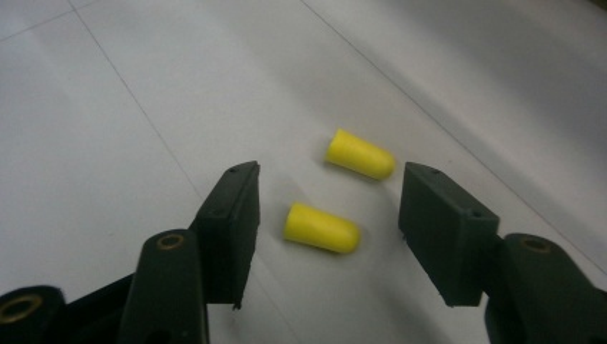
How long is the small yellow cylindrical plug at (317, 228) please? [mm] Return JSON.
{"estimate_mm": 24}
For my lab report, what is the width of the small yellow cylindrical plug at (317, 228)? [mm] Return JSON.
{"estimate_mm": 11}
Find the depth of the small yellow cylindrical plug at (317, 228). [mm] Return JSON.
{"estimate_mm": 98}
